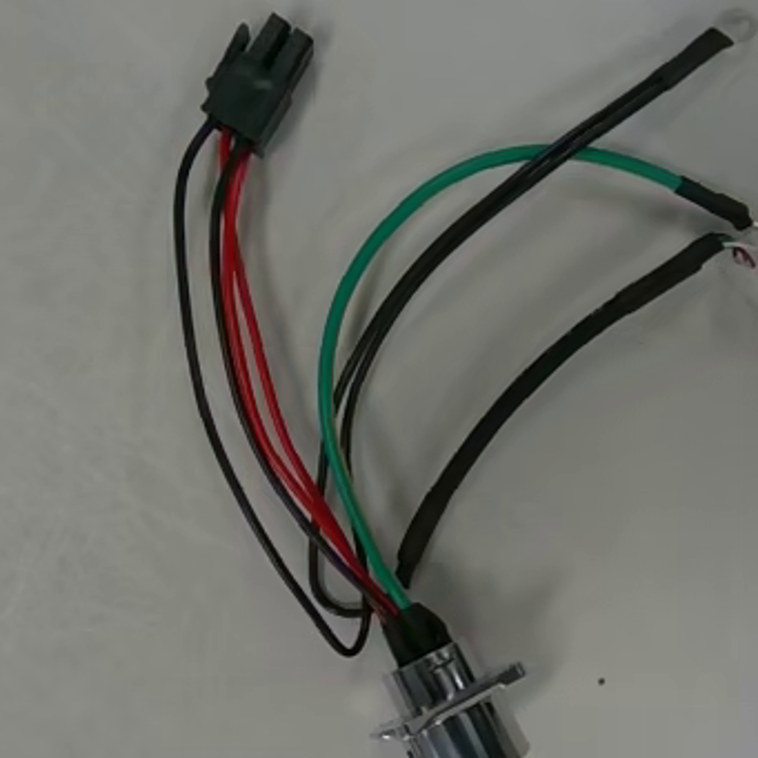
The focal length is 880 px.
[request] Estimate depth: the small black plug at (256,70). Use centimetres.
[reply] Roughly 17.0 centimetres.
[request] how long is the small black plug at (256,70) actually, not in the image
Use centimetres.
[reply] Roughly 2.4 centimetres.
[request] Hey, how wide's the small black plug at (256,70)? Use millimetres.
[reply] Roughly 15 millimetres.
